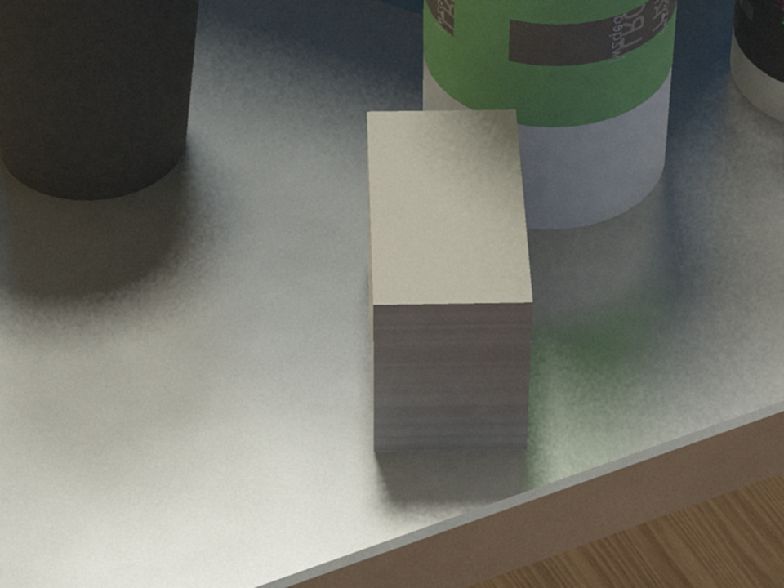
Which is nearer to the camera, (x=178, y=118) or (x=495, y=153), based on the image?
(x=495, y=153)

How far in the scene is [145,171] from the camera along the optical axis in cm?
99.3

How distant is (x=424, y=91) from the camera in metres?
0.99

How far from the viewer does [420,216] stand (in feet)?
2.96

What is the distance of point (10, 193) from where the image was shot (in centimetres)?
99.6

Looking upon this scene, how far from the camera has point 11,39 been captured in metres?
0.95

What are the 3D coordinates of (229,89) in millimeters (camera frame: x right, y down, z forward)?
(-52, -66, 1035)

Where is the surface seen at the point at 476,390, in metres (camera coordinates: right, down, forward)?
(0.023, 0.027, 0.897)

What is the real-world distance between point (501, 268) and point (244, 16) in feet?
0.70

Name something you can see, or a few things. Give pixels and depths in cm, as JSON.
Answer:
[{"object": "block", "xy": [447, 282], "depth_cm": 88.1}]

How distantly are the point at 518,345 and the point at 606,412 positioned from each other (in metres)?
0.05

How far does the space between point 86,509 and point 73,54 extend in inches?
5.52

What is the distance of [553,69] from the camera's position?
94.2 centimetres

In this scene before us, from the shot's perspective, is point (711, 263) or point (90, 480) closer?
point (90, 480)

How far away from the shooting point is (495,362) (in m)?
0.89

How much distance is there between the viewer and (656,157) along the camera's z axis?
39.00 inches

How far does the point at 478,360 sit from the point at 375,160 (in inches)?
2.77
